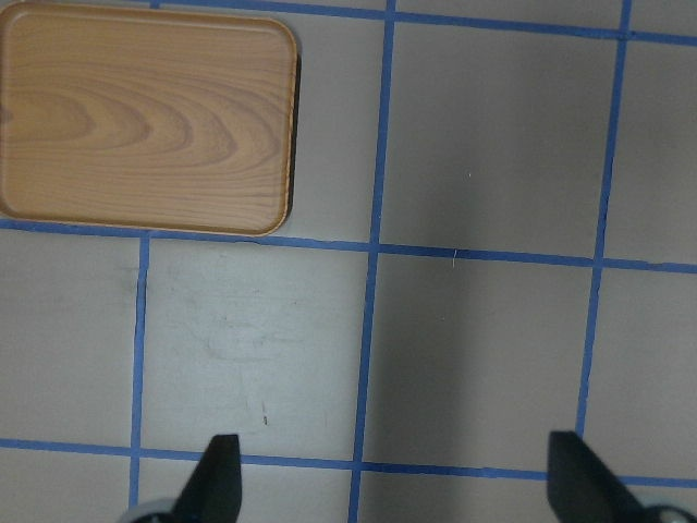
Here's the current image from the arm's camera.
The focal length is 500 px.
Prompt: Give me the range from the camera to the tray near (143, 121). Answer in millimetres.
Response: 523 mm

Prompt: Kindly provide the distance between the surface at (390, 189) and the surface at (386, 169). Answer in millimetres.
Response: 21 mm

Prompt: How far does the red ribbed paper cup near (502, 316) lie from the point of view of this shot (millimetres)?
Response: not in frame

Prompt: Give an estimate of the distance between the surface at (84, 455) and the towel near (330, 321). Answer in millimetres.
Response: not in view

